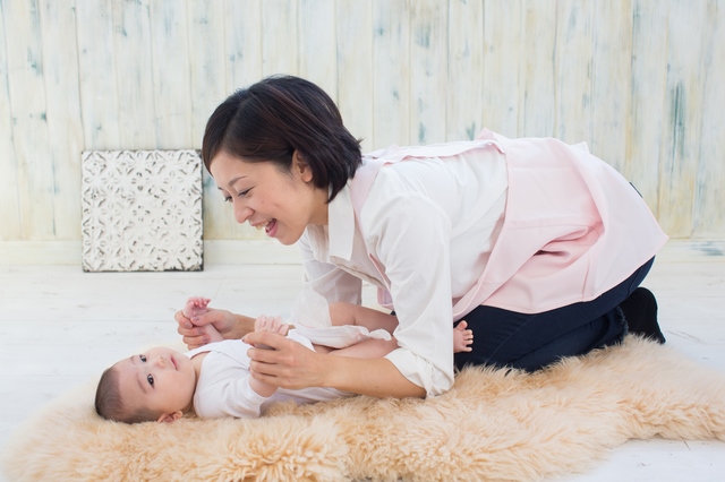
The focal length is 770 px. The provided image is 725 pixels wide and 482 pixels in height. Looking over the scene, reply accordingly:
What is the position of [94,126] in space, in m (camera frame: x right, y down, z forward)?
(-1.17, -0.50, 3.34)

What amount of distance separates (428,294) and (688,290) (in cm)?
176

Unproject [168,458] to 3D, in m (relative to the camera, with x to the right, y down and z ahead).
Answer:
(-0.35, 0.40, 1.39)

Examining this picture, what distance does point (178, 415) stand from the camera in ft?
5.22

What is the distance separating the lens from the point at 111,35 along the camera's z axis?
10.7 ft

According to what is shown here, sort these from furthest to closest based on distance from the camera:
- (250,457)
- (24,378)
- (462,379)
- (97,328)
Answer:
(97,328) > (24,378) > (462,379) > (250,457)

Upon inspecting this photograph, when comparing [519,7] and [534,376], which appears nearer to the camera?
[534,376]

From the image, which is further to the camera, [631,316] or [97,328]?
[97,328]

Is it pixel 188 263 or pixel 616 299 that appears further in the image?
pixel 188 263

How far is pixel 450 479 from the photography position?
1377 mm

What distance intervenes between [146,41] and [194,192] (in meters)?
0.67

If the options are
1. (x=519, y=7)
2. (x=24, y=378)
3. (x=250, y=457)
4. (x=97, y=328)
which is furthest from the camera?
(x=519, y=7)

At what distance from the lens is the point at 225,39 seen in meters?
3.26

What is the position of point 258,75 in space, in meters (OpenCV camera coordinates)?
(-0.44, -0.71, 3.28)

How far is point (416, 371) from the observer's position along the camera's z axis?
1511mm

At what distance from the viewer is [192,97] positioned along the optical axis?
3299 millimetres

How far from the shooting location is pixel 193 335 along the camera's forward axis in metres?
1.83

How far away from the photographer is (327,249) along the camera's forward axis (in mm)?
1721

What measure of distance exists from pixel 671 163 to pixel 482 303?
1.98 metres

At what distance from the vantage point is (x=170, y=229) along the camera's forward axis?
330 cm

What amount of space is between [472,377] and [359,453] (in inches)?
14.6

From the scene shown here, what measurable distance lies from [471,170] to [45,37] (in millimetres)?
2351

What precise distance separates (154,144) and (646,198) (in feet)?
7.05
